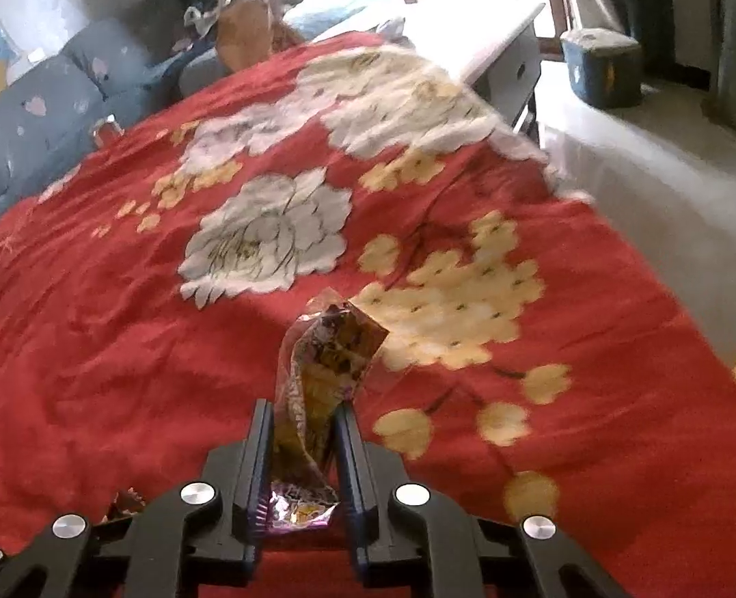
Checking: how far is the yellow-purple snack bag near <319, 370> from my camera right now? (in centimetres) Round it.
Approx. 12cm
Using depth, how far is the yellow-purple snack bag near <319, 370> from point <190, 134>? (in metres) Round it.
Approx. 0.39m
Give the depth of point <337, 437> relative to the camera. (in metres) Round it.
Approx. 0.10m
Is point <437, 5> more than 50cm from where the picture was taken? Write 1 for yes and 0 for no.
1
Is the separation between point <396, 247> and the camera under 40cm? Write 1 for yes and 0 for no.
1
